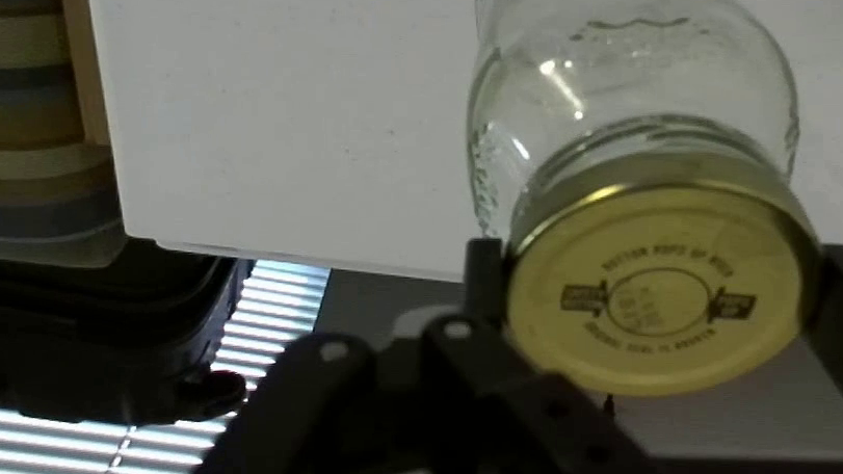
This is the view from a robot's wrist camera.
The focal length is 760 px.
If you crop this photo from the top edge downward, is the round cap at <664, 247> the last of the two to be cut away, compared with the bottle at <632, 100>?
Yes.

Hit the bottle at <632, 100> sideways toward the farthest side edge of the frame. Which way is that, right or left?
Left.

